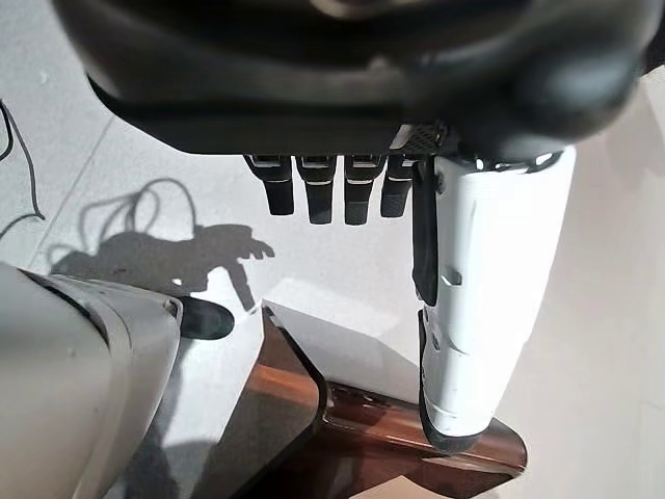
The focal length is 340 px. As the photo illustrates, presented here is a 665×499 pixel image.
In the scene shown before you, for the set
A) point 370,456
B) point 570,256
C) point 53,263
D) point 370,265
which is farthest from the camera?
point 570,256

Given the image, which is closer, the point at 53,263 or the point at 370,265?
the point at 53,263

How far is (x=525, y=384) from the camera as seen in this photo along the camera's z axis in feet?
2.84

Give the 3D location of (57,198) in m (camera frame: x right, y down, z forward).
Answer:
(-0.433, -0.073, 0.508)

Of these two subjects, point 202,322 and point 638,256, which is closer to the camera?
point 202,322

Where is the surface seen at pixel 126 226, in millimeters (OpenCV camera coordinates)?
(-350, -32, 541)

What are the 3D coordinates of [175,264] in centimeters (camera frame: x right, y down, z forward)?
(-28.3, 3.1, 56.5)

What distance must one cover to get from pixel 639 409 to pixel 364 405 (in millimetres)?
1242

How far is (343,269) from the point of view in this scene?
699mm

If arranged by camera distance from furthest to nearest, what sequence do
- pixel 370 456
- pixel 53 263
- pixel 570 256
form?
1. pixel 570 256
2. pixel 53 263
3. pixel 370 456

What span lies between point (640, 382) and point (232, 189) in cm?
133.7

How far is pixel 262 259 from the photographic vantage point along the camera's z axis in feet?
2.07

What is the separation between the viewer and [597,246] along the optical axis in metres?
1.08

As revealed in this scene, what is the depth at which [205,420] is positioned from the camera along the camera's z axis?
550 millimetres

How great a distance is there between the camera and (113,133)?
0.55m

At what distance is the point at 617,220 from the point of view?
1.14 metres

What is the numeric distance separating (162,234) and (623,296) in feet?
4.37

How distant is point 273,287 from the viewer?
63.1cm

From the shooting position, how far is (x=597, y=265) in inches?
41.88

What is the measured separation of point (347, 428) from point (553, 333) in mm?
889

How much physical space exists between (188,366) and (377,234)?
443 mm

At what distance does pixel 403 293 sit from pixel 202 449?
0.47 m

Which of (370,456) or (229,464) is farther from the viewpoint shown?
(229,464)
